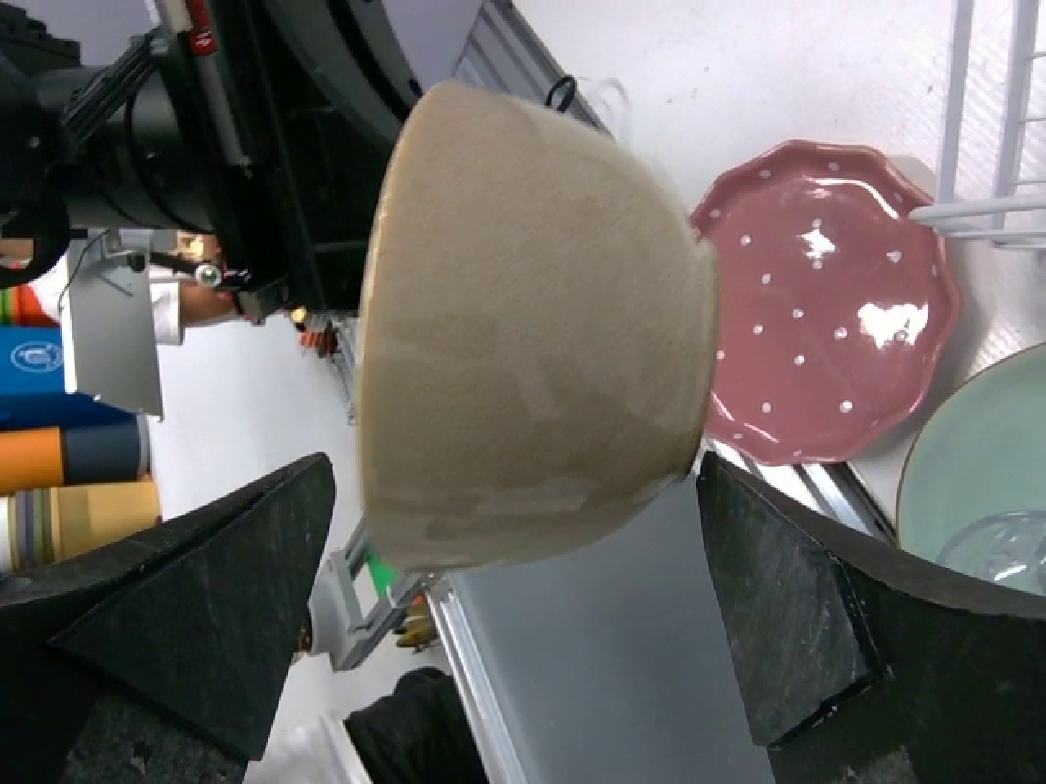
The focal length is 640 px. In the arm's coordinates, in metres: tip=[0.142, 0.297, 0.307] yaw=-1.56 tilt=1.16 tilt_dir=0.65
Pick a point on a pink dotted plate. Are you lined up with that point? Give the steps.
Pink dotted plate: pixel (840, 293)
Going straight down, the gripper lands at: (992, 410)
Gap right in the image ≈ -0.081 m
Gap up in the image ≈ 0.064 m
Image right, in the arm's axes = (cos(yaw), sin(yaw)) = (cos(-1.56), sin(-1.56)) = (0.011, -1.000)
Image up, in the arm's axes = (-sin(yaw), cos(yaw)) = (1.000, 0.011)
Move = gap right × image right + gap up × image up = -0.081 × (0.011, -1.000) + 0.064 × (1.000, 0.011) = (0.063, 0.082) m
Goal = tip + move = (0.142, 0.297) + (0.063, 0.082) = (0.205, 0.379) m
Distance to move = √(0.063² + 0.082²) = 0.103 m
Lined up (within 0.02 m)? 0.103 ≥ 0.02, so no
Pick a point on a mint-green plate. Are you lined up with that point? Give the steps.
Mint-green plate: pixel (974, 466)
Going straight down, the gripper lands at: (992, 410)
Gap right in the image ≈ -0.009 m
Gap up in the image ≈ -0.030 m
Image right, in the arm's axes = (cos(yaw), sin(yaw)) = (cos(-1.56), sin(-1.56)) = (0.011, -1.000)
Image up, in the arm's axes = (-sin(yaw), cos(yaw)) = (1.000, 0.011)
Move = gap right × image right + gap up × image up = -0.009 × (0.011, -1.000) + (-0.030) × (1.000, 0.011) = (-0.030, 0.009) m
Goal = tip + move = (0.142, 0.297) + (-0.030, 0.009) = (0.112, 0.306) m
Distance to move = √((-0.030)² + 0.009²) = 0.031 m
Lined up (within 0.02 m)? 0.031 ≥ 0.02, so no
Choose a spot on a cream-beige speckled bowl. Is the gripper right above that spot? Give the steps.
Cream-beige speckled bowl: pixel (540, 317)
Going straight down, the gripper lands at: (992, 410)
Gap right in the image ≈ 0.032 m (measured in the arm's xy plane; from this camera angle, the point appears left of the landing spot)
Gap up in the image ≈ 0.032 m
Image right, in the arm's axes = (cos(yaw), sin(yaw)) = (cos(-1.56), sin(-1.56)) = (0.011, -1.000)
Image up, in the arm's axes = (-sin(yaw), cos(yaw)) = (1.000, 0.011)
Move = gap right × image right + gap up × image up = 0.032 × (0.011, -1.000) + 0.032 × (1.000, 0.011) = (0.032, -0.032) m
Goal = tip + move = (0.142, 0.297) + (0.032, -0.032) = (0.174, 0.265) m
Distance to move = √(0.032² + (-0.032)²) = 0.045 m
Lined up (within 0.02 m)? 0.045 ≥ 0.02, so no
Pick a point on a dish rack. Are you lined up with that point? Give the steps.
Dish rack: pixel (1019, 183)
Going straight down, the gripper lands at: (992, 410)
Gap right in the image ≈ 0.005 m
Gap up in the image ≈ 0.110 m
Image right, in the arm's axes = (cos(yaw), sin(yaw)) = (cos(-1.56), sin(-1.56)) = (0.011, -1.000)
Image up, in the arm's axes = (-sin(yaw), cos(yaw)) = (1.000, 0.011)
Move = gap right × image right + gap up × image up = 0.005 × (0.011, -1.000) + 0.110 × (1.000, 0.011) = (0.110, -0.004) m
Goal = tip + move = (0.142, 0.297) + (0.110, -0.004) = (0.252, 0.293) m
Distance to move = √(0.110² + (-0.004)²) = 0.110 m
Lined up (within 0.02 m)? 0.110 ≥ 0.02, so no
